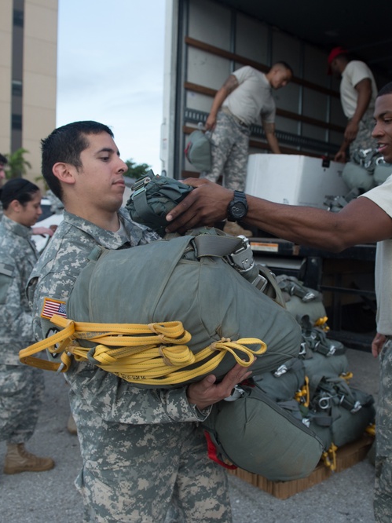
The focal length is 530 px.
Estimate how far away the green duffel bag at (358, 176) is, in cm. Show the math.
Edge pixels: (342, 170), (374, 187)
Real size ≈ 28.6 cm
Size in the image = √((374 − 342)² + (187 − 170)²) = 36 px
Distance = focal length × real size ÷ size in the image = 530 × 28.6 ÷ 36 = 421.1 cm
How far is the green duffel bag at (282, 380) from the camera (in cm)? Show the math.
Edge pixels: (257, 385), (303, 363)
Real size ≈ 28.0 cm
Size in the image = √((303 − 257)² + (385 − 363)²) = 51 px
Distance = focal length × real size ÷ size in the image = 530 × 28.0 ÷ 51 = 291.0 cm
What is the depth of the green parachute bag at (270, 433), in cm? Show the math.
Edge pixels: (216, 404), (307, 476)
Real size ≈ 33.0 cm
Size in the image = √((307 − 216)² + (476 − 404)²) = 116 px
Distance = focal length × real size ÷ size in the image = 530 × 33.0 ÷ 116 = 150.8 cm
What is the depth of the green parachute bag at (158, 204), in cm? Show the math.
Edge pixels: (168, 177), (142, 224)
Real size ≈ 14.6 cm
Size in the image = √((168 − 142)² + (224 − 177)²) = 54 px
Distance = focal length × real size ÷ size in the image = 530 × 14.6 ÷ 54 = 143.3 cm
